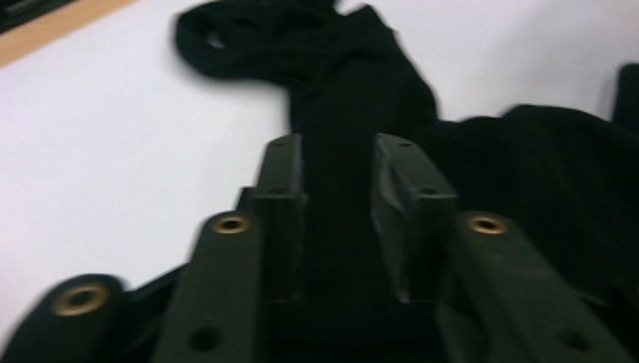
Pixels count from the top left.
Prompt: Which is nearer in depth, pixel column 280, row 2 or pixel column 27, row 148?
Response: pixel column 27, row 148

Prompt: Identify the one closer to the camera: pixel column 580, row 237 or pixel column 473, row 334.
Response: pixel column 473, row 334

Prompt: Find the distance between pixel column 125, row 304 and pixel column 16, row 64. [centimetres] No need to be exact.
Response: roughly 35 cm

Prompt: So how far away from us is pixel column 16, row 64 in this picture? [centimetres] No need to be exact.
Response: roughly 31 cm

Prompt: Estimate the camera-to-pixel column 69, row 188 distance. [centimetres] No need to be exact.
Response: roughly 23 cm

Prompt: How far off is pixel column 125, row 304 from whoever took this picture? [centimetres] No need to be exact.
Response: roughly 6 cm

